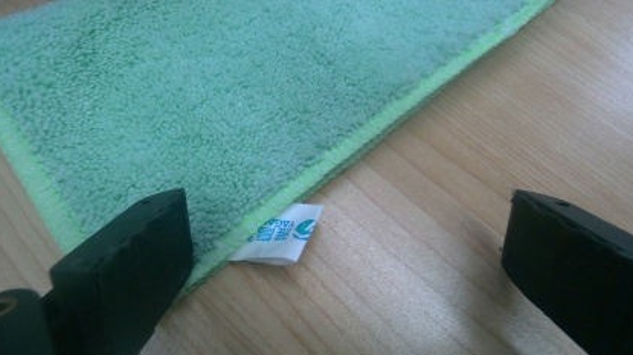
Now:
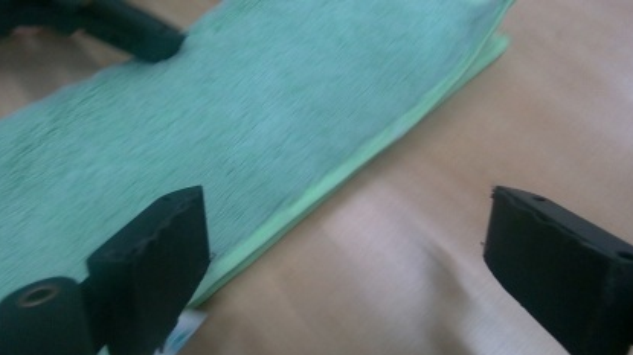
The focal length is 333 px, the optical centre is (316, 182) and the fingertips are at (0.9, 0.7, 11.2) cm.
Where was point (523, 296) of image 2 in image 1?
[548, 306]
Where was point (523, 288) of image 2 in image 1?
[548, 298]
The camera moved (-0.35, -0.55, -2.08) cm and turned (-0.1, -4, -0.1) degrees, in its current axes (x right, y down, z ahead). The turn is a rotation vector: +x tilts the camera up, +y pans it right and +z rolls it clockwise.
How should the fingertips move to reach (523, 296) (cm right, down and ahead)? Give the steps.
Same point in image 1: (548, 306)
Lens distortion: small
Corrected for the turn = (548, 306) rotated by (0.1, 4, 0.1) degrees = (584, 312)
Shift in x = 584 - 523 = 61 px
Pixels from centre = 584 - 316 = 268 px
Depth = (focal length * move right - pixels from centre * move ahead) / shift = (333 * (-0.35) - 268 * (-2.08)) / 61 = (-116.55 - (-557.44)) / 61 = 440.89 / 61 = 7.2 cm
Right of the camera = (x - centre x) * depth / focal length = (523 - 316) * 7.2 / 333 = 4.5 cm
Down from the camera = (y - centre y) * depth / focal length = (296 - 182) * 7.2 / 333 = 2.5 cm
From the fingertips = (right, down, depth) - fingertips = (4.5, 2.5, 7.2) - (0.9, 0.7, 11.2) = (3.6, 1.8, -4.0) cm
Is that point where the fingertips would close? maybe
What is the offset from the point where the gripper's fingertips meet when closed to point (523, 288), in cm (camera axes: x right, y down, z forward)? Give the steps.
Same point in image 1: (548, 298)
Lens distortion: small
Corrected for the turn = (548, 298) rotated by (0.1, 4, 0.1) degrees = (584, 304)
Shift in x = 584 - 523 = 61 px
Pixels from centre = 584 - 316 = 268 px
Depth = (focal length * move right - pixels from centre * move ahead) / shift = (333 * (-0.35) - 268 * (-2.08)) / 61 = (-116.55 - (-557.44)) / 61 = 440.89 / 61 = 7.2 cm
Right of the camera = (x - centre x) * depth / focal length = (523 - 316) * 7.2 / 333 = 4.5 cm
Down from the camera = (y - centre y) * depth / focal length = (288 - 182) * 7.2 / 333 = 2.3 cm
From the fingertips = (right, down, depth) - fingertips = (4.5, 2.3, 7.2) - (0.9, 0.7, 11.2) = (3.6, 1.6, -4.0) cm
Is that point where the fingertips would close? maybe
